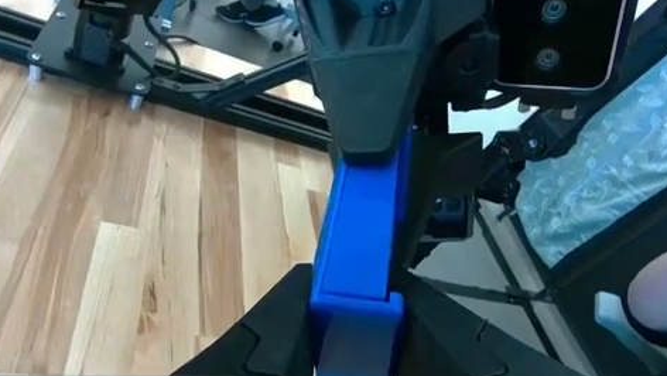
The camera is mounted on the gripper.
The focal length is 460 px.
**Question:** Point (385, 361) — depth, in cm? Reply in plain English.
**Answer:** Along the camera's viewing axis, point (385, 361) is 8.9cm out.

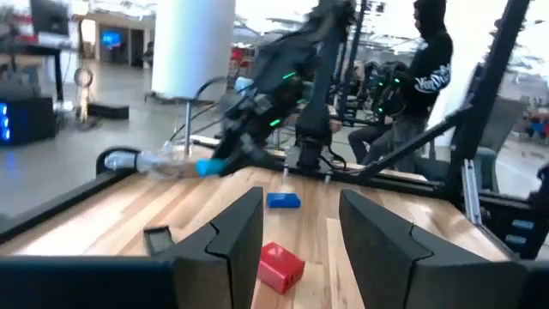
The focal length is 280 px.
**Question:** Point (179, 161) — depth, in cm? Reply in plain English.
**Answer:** Along the camera's viewing axis, point (179, 161) is 60.2cm out.

